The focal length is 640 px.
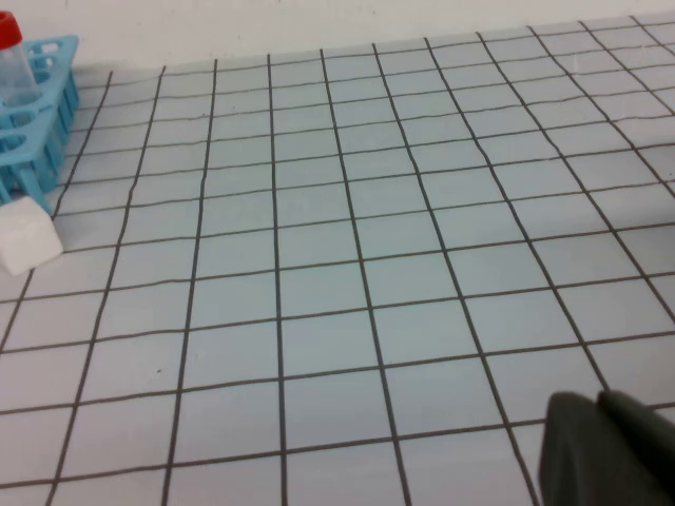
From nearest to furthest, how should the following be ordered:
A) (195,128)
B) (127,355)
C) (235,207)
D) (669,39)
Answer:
(127,355), (235,207), (195,128), (669,39)

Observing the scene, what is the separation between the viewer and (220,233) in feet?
1.314

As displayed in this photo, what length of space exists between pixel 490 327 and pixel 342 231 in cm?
11.3

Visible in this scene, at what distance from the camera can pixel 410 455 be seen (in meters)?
0.278

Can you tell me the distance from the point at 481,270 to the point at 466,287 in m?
0.017

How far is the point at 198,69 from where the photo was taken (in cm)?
58.1

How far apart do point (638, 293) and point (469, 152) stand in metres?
0.161

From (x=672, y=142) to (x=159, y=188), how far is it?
0.359 m

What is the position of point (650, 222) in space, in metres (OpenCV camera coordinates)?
(0.193, -0.023, 0.387)

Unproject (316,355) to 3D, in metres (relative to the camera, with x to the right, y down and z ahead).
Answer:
(-0.006, 0.048, 0.322)

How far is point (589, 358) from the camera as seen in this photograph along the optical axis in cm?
31.3

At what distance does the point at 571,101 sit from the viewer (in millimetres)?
502

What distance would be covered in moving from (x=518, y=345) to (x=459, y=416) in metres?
0.054

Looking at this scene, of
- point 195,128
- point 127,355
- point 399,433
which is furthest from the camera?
point 195,128

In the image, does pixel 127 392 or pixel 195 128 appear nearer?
pixel 127 392

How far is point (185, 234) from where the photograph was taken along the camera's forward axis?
1.316 ft

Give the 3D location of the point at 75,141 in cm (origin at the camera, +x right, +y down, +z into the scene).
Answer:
(-19.5, -9.2, 49.3)

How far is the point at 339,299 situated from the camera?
351 millimetres

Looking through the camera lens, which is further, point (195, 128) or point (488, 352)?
point (195, 128)

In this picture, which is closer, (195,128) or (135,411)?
(135,411)

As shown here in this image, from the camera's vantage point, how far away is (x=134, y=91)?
0.553 meters

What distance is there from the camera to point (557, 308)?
0.338 m

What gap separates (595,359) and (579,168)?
0.170 m
